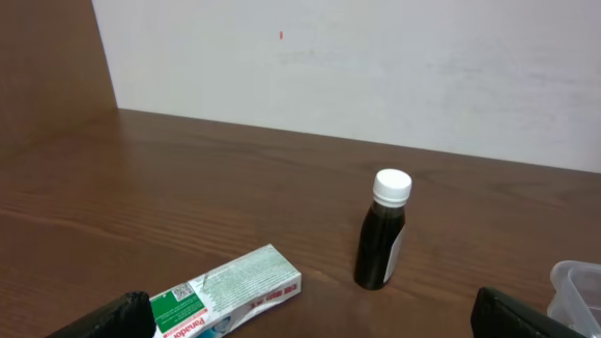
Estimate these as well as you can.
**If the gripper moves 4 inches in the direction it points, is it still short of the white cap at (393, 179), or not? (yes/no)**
yes

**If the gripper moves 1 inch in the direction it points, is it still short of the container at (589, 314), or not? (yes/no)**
yes

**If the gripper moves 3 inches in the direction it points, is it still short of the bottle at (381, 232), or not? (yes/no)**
yes

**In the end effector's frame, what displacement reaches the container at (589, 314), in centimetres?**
15.4 centimetres right / 6.9 centimetres down / 6.1 centimetres forward

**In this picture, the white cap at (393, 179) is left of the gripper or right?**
right

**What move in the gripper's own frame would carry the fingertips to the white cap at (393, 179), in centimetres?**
7.2 centimetres right / 4.2 centimetres down / 17.7 centimetres forward

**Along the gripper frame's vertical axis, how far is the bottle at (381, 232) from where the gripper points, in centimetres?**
8.9 centimetres down

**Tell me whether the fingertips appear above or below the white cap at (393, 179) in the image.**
below

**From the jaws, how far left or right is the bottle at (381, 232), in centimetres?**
6.6 centimetres right

